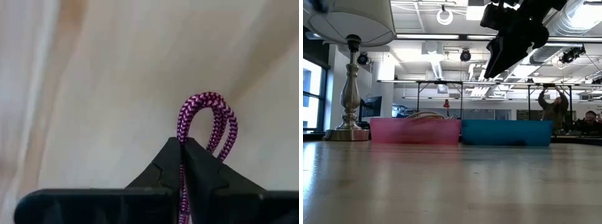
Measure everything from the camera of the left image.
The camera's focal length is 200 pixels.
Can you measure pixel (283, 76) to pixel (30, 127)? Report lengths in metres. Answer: Close to 0.154 metres.
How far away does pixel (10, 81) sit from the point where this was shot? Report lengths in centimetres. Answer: That's 12.6 centimetres.
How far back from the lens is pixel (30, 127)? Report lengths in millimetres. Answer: 135 millimetres, roughly.
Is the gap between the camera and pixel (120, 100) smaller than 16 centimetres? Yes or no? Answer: yes
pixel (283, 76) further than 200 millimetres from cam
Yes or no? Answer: no
